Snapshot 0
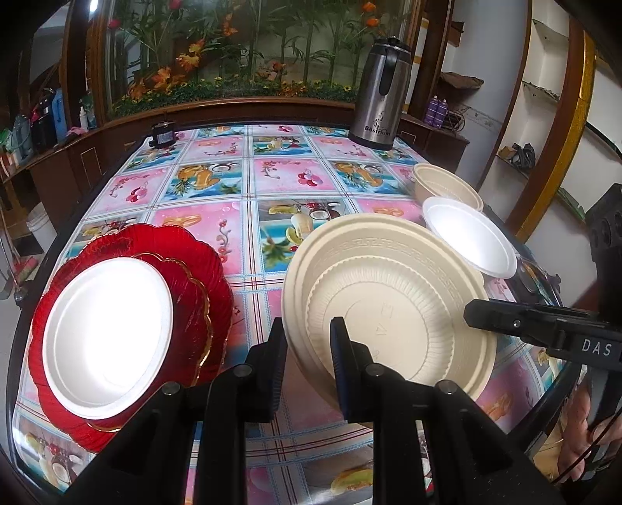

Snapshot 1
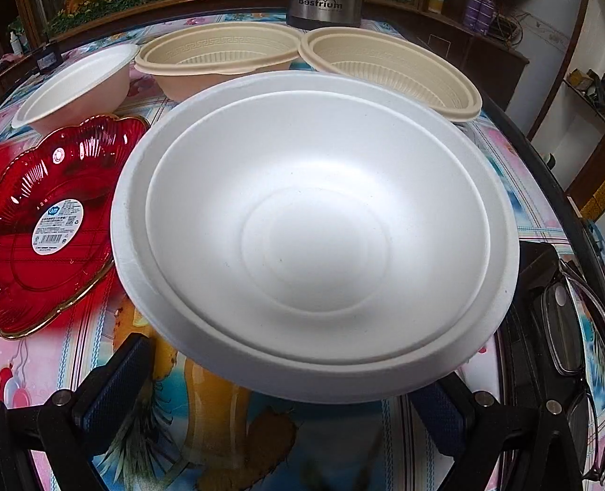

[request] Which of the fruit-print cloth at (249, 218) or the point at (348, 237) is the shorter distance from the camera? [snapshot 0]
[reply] the point at (348, 237)
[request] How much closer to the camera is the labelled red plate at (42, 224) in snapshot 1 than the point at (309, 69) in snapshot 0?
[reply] 0.903 m
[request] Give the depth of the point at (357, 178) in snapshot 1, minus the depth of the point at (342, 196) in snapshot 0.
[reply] -0.200 m
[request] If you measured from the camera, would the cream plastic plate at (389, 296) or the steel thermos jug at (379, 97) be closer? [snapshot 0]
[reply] the cream plastic plate
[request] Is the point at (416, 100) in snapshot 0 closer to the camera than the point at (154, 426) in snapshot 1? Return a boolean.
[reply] false
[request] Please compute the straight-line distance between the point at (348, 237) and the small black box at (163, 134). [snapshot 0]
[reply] about 0.539 m
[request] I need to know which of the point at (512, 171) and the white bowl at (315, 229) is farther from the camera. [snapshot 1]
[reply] the point at (512, 171)
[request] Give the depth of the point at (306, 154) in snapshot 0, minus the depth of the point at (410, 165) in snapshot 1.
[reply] 0.325 m
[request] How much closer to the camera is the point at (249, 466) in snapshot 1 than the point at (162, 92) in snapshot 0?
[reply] 0.767 m
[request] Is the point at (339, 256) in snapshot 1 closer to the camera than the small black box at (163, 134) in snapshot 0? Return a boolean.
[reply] true
